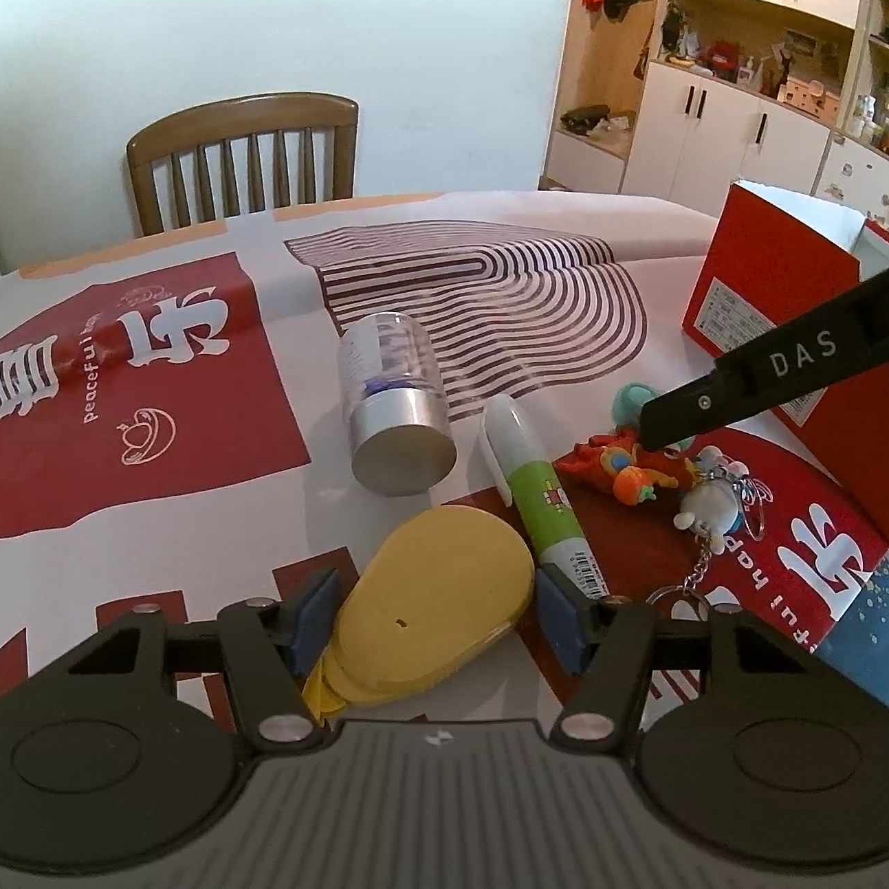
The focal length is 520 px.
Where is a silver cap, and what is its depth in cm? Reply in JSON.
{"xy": [395, 408], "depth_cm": 17.8}
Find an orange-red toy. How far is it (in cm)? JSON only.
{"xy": [622, 470], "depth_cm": 19.0}
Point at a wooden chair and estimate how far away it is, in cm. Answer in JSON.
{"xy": [236, 122], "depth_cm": 76.9}
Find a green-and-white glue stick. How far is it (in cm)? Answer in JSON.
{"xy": [533, 477], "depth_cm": 18.9}
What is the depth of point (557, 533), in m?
0.173
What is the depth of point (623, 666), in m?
0.074
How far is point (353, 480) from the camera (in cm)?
20.2
